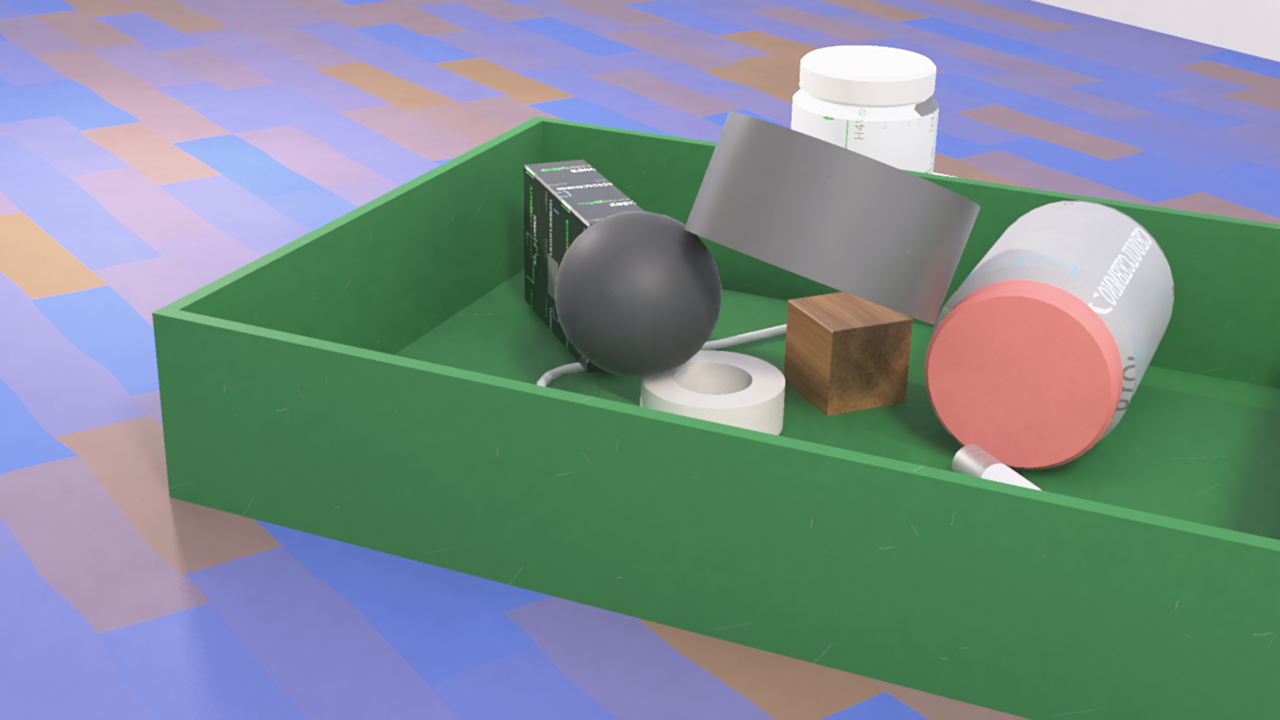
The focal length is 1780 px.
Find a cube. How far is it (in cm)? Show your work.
Pixel: (846, 353)
Opposite edges: (785, 351), (909, 358)
Size in the image = √((909 − 785)² + (358 − 351)²) = 124 px
True size ≈ 5.3 cm
Distance = focal length × true size ÷ size in the image = 1780 × 5.3 ÷ 124 = 76.1 cm
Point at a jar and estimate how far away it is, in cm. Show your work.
Pixel: (1050, 335)
Opposite edges: (959, 287), (1140, 378)
Size in the image = √((1140 − 959)² + (378 − 287)²) = 203 px
True size ≈ 7.7 cm
Distance = focal length × true size ÷ size in the image = 1780 × 7.7 ÷ 203 = 67.5 cm
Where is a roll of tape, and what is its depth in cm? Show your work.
Pixel: (728, 378)
Opposite edges: (660, 374), (783, 399)
Size in the image = √((783 − 660)² + (399 − 374)²) = 126 px
True size ≈ 5.2 cm
Distance = focal length × true size ÷ size in the image = 1780 × 5.2 ÷ 126 = 73.5 cm
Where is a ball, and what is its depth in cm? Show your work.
Pixel: (638, 294)
Opposite edges: (555, 294), (720, 294)
Size in the image = 720 − 555 = 165 px
True size ≈ 6.5 cm
Distance = focal length × true size ÷ size in the image = 1780 × 6.5 ÷ 165 = 70.1 cm
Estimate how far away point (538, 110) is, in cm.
118.6
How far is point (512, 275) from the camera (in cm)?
88.9
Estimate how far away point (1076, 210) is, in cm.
74.7
